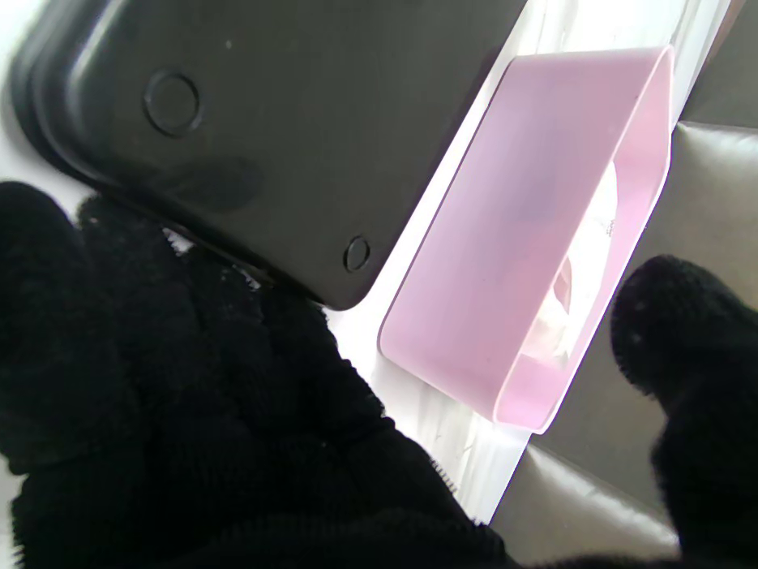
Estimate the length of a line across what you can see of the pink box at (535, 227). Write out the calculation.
Real size ~ 15.3 cm
Edge pixels: (455, 398), (619, 50)
Size in the image = sqrt((619 - 455)**2 + (398 - 50)**2) = 385 px
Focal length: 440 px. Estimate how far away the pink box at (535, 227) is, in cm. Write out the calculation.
Depth = focal length * real size / size in the image = 440 * 15.3 / 385 = 17.5 cm
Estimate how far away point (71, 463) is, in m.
0.060
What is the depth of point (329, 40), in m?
0.096
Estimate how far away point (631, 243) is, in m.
0.254
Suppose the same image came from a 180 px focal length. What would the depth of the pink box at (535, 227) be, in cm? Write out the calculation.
Depth = focal length * real size / size in the image = 180 * 15.3 / 385 = 7.2 cm
